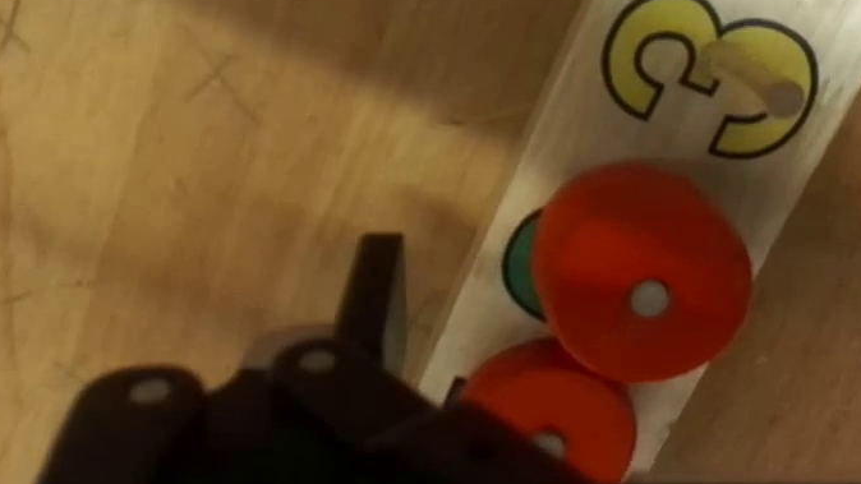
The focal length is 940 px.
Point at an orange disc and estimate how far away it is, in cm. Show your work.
Location: (639, 250)
Edges: (556, 194), (716, 354)
Size in pixels = √((716 - 556)² + (354 - 194)²) = 226 px
True size ≈ 4.0 cm
Depth = focal length · true size / size in pixels = 940 · 4.0 / 226 = 16.6 cm
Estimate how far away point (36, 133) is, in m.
0.18
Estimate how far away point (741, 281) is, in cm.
16.3
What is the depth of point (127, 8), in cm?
17.6
